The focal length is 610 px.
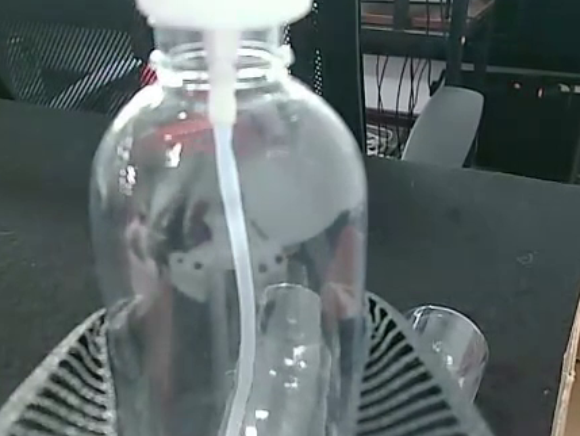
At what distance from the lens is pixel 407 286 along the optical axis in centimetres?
42.3

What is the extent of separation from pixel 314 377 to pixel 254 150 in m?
0.051

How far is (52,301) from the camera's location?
43.1cm

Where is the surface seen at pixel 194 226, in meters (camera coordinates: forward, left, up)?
(0.118, 0.019, -0.002)

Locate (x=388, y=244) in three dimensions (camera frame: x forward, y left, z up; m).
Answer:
(0.463, -0.074, -0.020)

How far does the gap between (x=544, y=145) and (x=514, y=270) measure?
150.0 centimetres

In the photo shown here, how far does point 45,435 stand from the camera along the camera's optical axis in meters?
0.115

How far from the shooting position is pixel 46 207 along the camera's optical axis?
1.749ft

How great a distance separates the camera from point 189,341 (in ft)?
0.413

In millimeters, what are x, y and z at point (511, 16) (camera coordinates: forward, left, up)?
(1692, -608, 552)

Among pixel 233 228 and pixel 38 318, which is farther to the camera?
pixel 38 318

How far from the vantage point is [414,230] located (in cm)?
47.5

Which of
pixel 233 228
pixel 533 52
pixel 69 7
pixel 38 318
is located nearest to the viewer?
pixel 233 228

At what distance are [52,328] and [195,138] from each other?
1.106 feet

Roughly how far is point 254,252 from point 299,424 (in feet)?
0.134

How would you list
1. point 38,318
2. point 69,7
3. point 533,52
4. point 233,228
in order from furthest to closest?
point 533,52
point 69,7
point 38,318
point 233,228

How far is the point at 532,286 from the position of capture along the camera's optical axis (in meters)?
0.418

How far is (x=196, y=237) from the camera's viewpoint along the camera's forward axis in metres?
0.119

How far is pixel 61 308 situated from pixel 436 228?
28.0 cm

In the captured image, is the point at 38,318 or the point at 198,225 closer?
the point at 198,225

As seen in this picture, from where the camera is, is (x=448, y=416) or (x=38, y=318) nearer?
(x=448, y=416)

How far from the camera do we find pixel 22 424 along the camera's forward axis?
0.377 feet

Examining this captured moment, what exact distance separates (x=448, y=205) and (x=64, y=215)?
32.2 cm
